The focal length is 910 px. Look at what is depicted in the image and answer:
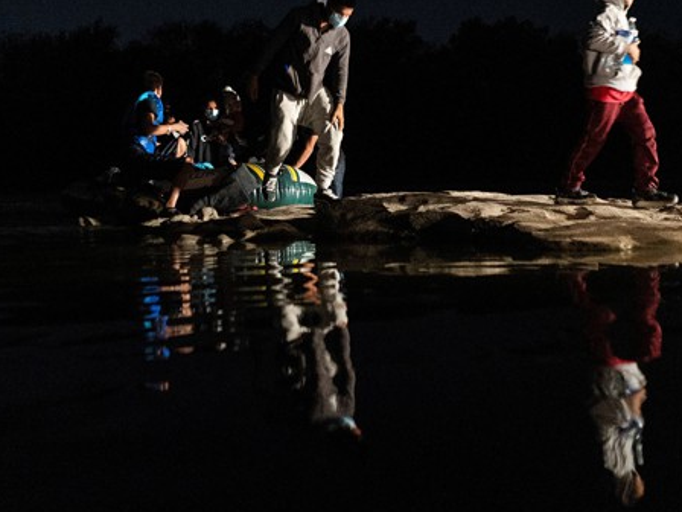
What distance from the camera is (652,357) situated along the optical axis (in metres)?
2.63

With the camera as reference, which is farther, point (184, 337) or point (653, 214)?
point (653, 214)

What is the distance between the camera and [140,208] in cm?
1109

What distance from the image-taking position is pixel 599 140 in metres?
7.78

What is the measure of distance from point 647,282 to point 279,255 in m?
2.81

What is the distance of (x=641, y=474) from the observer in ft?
5.42

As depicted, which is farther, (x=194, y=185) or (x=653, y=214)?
(x=194, y=185)

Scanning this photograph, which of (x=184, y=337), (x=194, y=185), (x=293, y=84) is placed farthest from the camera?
(x=194, y=185)

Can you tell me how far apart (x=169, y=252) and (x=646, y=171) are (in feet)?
14.2

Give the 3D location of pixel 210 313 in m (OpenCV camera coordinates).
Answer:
(-0.52, 0.23, 3.66)

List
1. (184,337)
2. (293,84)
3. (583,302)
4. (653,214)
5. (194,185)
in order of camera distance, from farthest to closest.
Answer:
(194,185) → (293,84) → (653,214) → (583,302) → (184,337)

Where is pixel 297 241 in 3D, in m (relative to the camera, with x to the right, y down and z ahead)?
(-0.38, -0.13, 7.93)

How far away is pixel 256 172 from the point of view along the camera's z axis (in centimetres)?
1087

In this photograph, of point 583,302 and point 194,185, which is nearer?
point 583,302

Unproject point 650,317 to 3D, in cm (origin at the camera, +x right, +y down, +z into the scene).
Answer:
(111, 22, 331)

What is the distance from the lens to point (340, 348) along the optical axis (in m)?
2.86

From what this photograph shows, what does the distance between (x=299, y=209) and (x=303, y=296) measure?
5.33m

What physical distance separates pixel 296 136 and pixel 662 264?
597 centimetres

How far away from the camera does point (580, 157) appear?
7906 millimetres

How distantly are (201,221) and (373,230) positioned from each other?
96.4 inches

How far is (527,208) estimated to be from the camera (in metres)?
7.25

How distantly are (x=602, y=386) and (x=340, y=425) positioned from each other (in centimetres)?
71

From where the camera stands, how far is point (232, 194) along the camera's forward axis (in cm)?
1082
